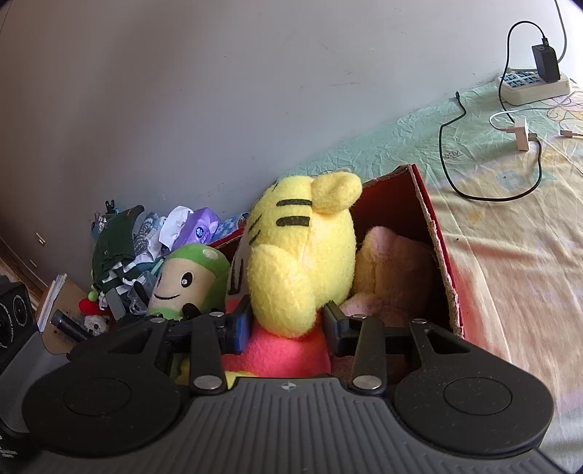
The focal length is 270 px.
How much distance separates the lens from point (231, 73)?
507 millimetres

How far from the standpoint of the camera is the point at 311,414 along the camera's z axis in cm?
4.8

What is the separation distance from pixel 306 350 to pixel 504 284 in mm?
203

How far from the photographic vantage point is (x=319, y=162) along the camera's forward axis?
590mm

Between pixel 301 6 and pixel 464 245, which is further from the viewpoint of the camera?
pixel 301 6

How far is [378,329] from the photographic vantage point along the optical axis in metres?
0.08

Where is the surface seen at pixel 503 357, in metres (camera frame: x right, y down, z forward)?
(0.170, 0.096, 0.150)

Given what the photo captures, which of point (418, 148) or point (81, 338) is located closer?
point (418, 148)

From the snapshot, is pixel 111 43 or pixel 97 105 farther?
pixel 97 105

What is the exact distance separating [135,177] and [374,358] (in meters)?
0.86

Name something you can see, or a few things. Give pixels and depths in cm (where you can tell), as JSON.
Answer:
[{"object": "power strip", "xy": [532, 86]}, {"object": "pastel cloth", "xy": [510, 226], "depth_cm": 21.8}, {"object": "tiger plush", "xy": [302, 255], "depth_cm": 11.7}, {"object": "pink plush", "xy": [394, 263], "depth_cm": 15.6}, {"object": "tissue pack", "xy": [200, 230], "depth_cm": 64.6}, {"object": "green plush", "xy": [186, 281], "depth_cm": 20.6}]

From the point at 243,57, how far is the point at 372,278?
0.54 meters

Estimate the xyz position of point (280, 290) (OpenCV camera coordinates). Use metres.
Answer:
(-0.004, 0.022, 0.112)

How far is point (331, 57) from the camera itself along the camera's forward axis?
0.46 m

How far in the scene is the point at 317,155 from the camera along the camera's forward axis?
621mm

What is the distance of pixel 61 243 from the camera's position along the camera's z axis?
1.07 meters

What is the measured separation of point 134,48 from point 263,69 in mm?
337

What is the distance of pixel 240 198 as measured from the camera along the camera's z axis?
742 mm
